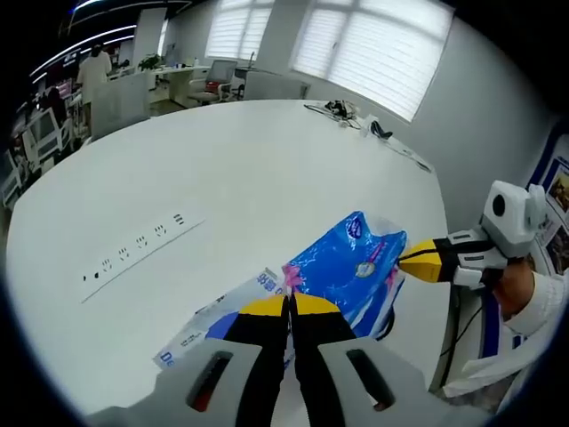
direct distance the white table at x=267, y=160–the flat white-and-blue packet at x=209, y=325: 42.5 cm.
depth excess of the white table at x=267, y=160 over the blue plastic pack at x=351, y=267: 36.6 cm.
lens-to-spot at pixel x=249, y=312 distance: 8.5 cm.
